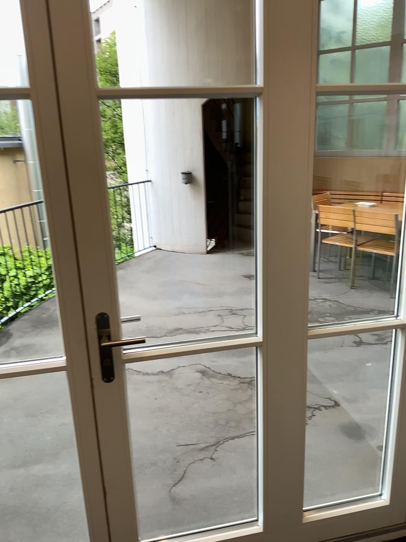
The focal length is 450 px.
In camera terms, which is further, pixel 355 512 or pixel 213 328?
pixel 213 328

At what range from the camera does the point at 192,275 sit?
412cm

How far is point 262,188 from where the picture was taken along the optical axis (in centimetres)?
137

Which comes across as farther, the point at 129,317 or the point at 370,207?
the point at 129,317

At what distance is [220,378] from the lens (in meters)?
3.08

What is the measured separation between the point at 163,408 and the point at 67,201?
1823mm

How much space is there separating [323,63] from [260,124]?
1.45 metres

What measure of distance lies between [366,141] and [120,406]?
167cm

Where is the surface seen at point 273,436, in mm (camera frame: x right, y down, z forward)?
(251, 606, 1596)

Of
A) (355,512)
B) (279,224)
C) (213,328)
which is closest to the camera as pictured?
(279,224)

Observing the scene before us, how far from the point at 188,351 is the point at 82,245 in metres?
0.46

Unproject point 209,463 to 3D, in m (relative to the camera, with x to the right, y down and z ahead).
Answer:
(0.04, 1.00, 2.27)

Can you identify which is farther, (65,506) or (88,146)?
(65,506)

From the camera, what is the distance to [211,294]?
4180mm

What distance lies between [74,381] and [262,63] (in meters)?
1.09

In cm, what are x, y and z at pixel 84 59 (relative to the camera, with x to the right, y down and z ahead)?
(-31, -53, 117)

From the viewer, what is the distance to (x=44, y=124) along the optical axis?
1.19 metres

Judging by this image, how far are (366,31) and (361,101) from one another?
0.32m

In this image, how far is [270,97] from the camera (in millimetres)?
1292

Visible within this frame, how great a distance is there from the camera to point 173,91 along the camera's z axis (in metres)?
1.29

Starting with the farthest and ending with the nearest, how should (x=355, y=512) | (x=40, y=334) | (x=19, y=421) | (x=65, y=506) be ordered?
(x=40, y=334) > (x=19, y=421) > (x=65, y=506) > (x=355, y=512)

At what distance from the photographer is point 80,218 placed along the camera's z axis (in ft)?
4.14

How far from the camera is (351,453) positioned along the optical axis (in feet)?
7.57
